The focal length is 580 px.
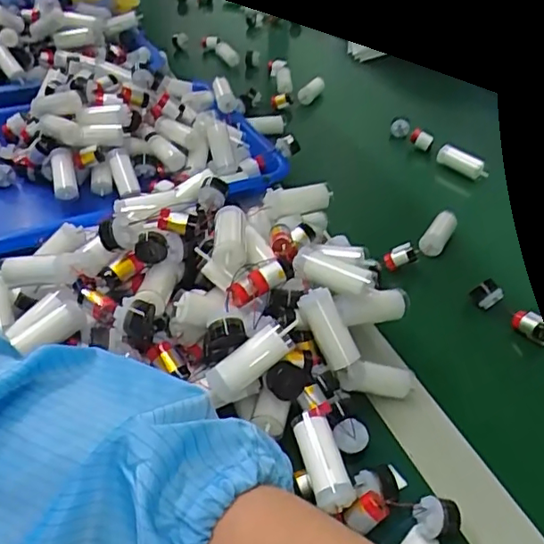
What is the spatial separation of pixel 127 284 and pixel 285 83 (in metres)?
0.540

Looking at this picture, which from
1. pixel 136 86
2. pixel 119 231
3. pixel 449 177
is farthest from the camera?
pixel 449 177

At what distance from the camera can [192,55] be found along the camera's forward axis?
1002 mm

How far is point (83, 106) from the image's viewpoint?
1.908 ft

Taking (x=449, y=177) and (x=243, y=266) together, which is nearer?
(x=243, y=266)

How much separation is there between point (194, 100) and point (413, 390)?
1.393 ft

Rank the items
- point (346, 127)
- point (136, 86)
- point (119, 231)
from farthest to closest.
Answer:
point (346, 127)
point (136, 86)
point (119, 231)

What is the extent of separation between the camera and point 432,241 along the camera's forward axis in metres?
0.525

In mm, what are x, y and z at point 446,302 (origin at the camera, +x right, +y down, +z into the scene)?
(158, 28, 528)

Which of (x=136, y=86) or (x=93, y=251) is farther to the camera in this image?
(x=136, y=86)

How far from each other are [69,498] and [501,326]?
1.217 feet

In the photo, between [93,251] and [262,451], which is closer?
[262,451]

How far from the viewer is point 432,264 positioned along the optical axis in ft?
1.775

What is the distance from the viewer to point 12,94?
711 millimetres

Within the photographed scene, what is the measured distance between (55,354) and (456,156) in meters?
0.512

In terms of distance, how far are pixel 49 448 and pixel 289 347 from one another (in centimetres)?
14.4

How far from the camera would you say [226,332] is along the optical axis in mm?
331

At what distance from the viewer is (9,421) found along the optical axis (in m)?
0.250

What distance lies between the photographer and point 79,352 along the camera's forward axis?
286 mm

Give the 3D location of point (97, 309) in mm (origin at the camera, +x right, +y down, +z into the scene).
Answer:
(-105, 23, 349)

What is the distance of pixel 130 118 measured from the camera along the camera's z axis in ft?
1.904

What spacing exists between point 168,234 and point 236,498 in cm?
21.3

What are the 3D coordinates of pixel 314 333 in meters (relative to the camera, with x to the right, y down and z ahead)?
(0.026, 0.038, 0.360)
